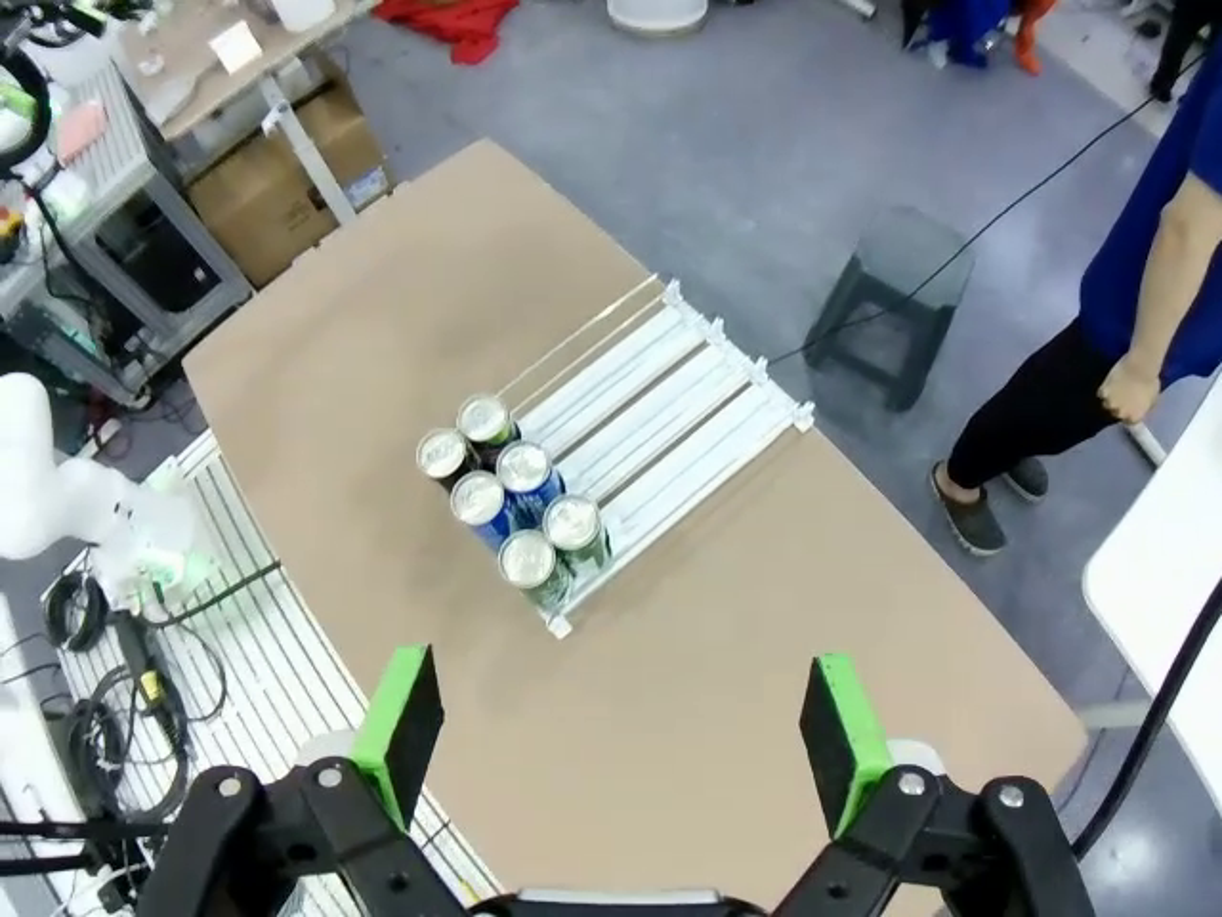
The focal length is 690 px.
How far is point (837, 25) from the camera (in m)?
2.292
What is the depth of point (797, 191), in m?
2.001
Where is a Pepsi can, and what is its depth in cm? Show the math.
Location: (527, 476)
Edges: (507, 493), (554, 469)
Apparent size = √((554 − 507)² + (493 − 469)²) = 53 px
True size ≈ 5.0 cm
Depth = focal length × true size / apparent size = 690 × 5.0 / 53 = 65.1 cm
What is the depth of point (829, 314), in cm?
159.4
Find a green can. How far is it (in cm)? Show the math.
Location: (575, 530)
Edges: (555, 546), (603, 522)
Apparent size = √((603 − 555)² + (546 − 522)²) = 54 px
True size ≈ 4.8 cm
Depth = focal length × true size / apparent size = 690 × 4.8 / 54 = 61.3 cm
